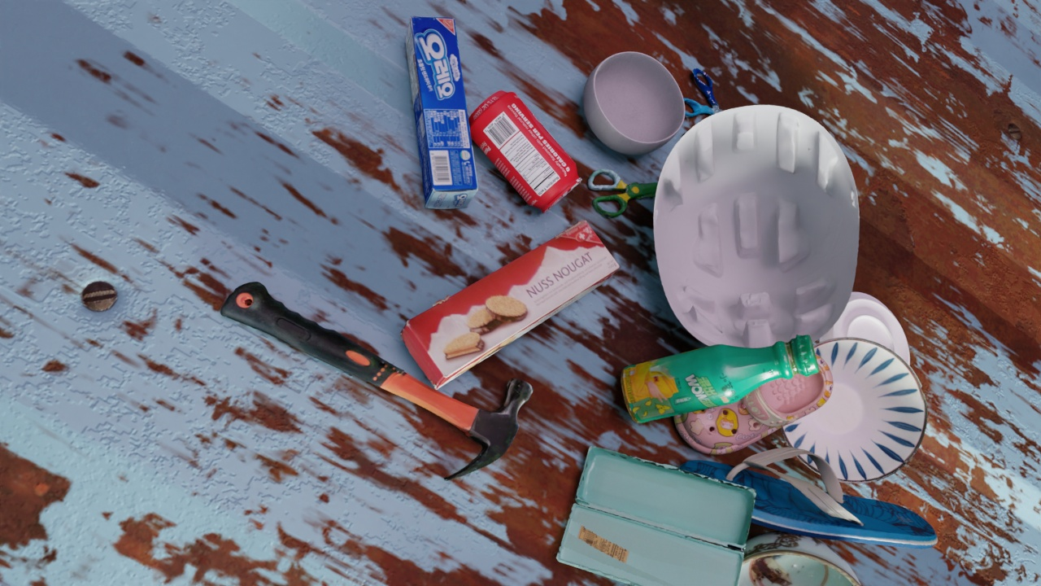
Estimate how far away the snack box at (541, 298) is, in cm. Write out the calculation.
Endpoints: (414, 360), (602, 241)
Real span ≈ 25.0 cm
Span in the image = sqrt((602 - 414)^2 + (360 - 241)^2) = 222 px
Focal length ≈ 750 px
Depth = focal length * real span / span in the image = 750 * 25.0 / 222 = 84.5 cm
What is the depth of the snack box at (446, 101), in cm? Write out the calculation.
Endpoints: (429, 16), (452, 208)
Real span ≈ 22.8 cm
Span in the image = sqrt((452 - 429)^2 + (208 - 16)^2) = 193 px
Depth = focal length * real span / span in the image = 750 * 22.8 / 193 = 88.6 cm
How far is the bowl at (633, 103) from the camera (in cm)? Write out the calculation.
Endpoints: (633, 51), (633, 155)
Real span ≈ 13.6 cm
Span in the image = 155 - 51 = 104 px
Depth = focal length * real span / span in the image = 750 * 13.6 / 104 = 98.1 cm
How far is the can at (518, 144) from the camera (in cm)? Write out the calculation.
Endpoints: (481, 102), (563, 197)
Real span ≈ 15.1 cm
Span in the image = sqrt((563 - 481)^2 + (197 - 102)^2) = 125 px
Depth = focal length * real span / span in the image = 750 * 15.1 / 125 = 90.6 cm
